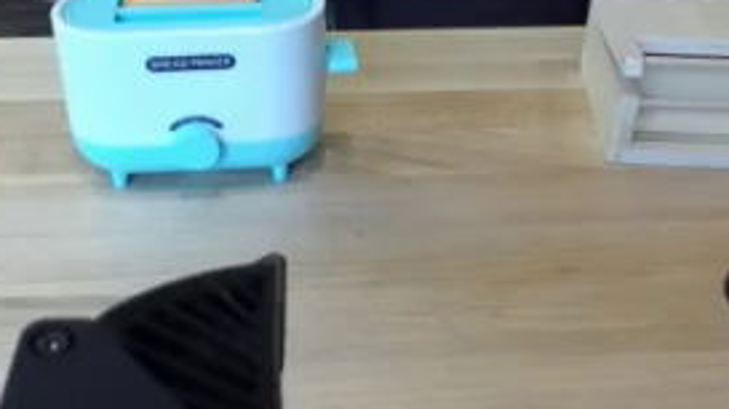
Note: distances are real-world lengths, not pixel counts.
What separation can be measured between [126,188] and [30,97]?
110 millimetres

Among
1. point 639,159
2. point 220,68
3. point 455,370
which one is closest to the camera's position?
point 455,370

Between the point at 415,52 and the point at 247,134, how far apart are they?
151 mm

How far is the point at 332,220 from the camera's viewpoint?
0.465 metres

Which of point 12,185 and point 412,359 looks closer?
point 412,359

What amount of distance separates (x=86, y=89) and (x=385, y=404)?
0.730 ft

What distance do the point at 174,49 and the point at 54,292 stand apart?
0.130m

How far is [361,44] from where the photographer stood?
60.0 centimetres

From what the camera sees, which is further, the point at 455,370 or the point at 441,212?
the point at 441,212

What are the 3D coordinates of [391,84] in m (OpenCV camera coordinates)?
(0.015, -0.069, 0.563)

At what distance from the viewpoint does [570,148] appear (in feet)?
1.698

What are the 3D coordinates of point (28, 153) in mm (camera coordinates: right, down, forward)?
(-178, -27, 503)

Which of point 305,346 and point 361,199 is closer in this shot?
point 305,346

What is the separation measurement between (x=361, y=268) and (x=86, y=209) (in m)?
0.140

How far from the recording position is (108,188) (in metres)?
0.482

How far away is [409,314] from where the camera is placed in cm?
41.8

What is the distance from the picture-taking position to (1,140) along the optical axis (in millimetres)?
511

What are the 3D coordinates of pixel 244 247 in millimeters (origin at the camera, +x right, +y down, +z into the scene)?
(-56, 20, 448)

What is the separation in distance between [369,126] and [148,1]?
0.447ft

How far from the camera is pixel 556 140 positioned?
0.522 meters

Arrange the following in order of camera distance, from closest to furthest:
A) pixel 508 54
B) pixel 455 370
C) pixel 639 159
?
pixel 455 370 < pixel 639 159 < pixel 508 54

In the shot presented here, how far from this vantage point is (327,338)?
1.329 ft

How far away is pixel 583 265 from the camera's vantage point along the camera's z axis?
444mm
